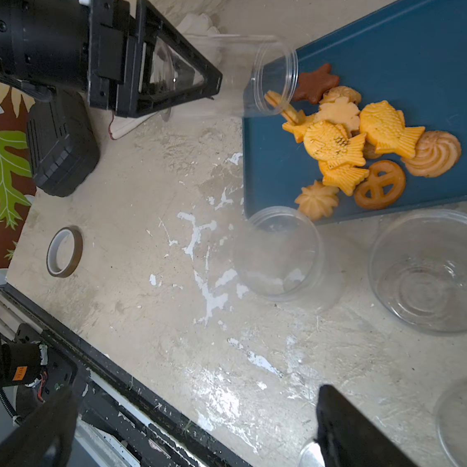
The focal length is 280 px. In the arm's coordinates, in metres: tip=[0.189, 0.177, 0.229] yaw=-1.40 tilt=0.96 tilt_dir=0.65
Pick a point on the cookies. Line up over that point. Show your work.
Cookies: at (383, 129)
Going straight down, the gripper lands at: (319, 372)
Gap right in the picture ≈ 0.089 m
Gap up in the picture ≈ 0.199 m
Picture right, in the arm's axes = (cos(yaw), sin(yaw)) = (cos(-1.40), sin(-1.40)) = (0.170, -0.985)
Picture up, in the arm's axes = (-sin(yaw), cos(yaw)) = (0.985, 0.170)
Move = gap right × picture right + gap up × picture up = 0.089 × (0.170, -0.985) + 0.199 × (0.985, 0.170) = (0.211, -0.054) m
New position = tip + move = (0.189, 0.177) + (0.211, -0.054) = (0.400, 0.123) m
Distance to move = √(0.211² + (-0.054)²) = 0.218 m
Lined up already (within 0.02 m)? 0.218 ≥ 0.02, so no
